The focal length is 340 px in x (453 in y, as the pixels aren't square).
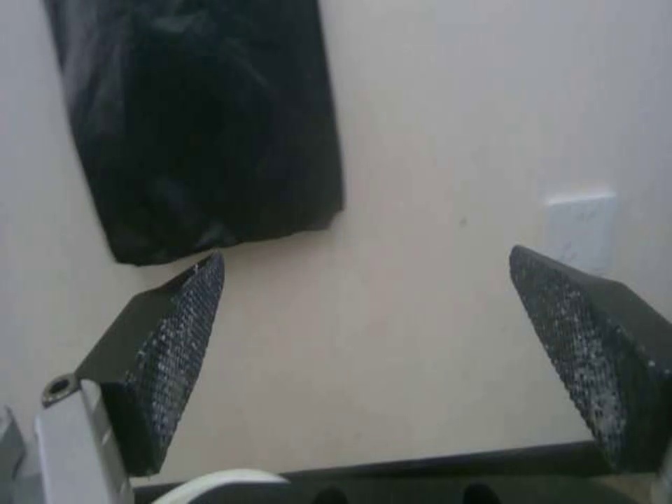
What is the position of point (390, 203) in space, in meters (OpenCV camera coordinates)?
(0.074, -0.049, 0.468)

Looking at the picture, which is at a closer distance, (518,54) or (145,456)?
(145,456)

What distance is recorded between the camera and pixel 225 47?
36.8cm

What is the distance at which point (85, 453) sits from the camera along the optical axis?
0.062 m

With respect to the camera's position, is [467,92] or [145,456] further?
[467,92]

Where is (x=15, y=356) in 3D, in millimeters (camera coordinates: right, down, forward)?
(-529, 131, 553)

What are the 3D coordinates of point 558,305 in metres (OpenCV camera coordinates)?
(0.062, 0.012, 0.095)

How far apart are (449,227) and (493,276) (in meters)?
0.094

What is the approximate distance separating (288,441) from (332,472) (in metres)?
0.094

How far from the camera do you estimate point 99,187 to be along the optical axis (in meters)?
0.408

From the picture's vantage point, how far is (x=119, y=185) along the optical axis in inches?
16.05

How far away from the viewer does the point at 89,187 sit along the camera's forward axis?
0.409 meters

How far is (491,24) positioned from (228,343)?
49.3 cm

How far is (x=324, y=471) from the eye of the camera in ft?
2.046

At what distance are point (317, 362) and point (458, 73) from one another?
14.76 inches

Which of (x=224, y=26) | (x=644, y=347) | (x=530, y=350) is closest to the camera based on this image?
(x=644, y=347)

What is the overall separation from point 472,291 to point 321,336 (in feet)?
0.772

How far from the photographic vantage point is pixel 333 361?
1.812ft

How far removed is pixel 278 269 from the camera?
502mm

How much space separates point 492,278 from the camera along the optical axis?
502 millimetres

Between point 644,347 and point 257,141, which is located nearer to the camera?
point 644,347

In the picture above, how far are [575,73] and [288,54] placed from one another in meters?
0.349

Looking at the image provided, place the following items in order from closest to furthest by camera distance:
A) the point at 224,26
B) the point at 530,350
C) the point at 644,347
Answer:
the point at 644,347 → the point at 224,26 → the point at 530,350
